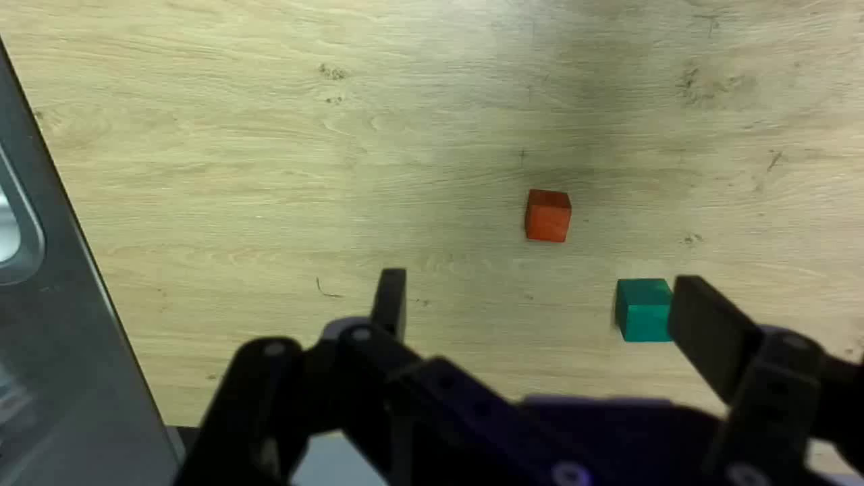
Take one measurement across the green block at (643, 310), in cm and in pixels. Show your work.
Actual size ≈ 6.8 cm
Endpoints: (643, 279), (643, 341)
Apparent size = 341 − 279 = 62 px
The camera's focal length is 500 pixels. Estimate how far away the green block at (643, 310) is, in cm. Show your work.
Depth = focal length × actual size / apparent size = 500 × 6.8 / 62 = 54.8 cm
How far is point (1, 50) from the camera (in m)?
0.499
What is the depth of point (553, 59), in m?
0.449
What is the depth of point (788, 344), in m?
0.115
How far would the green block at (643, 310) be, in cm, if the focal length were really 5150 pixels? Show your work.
Depth = focal length × actual size / apparent size = 5150 × 6.8 / 62 = 564.8 cm
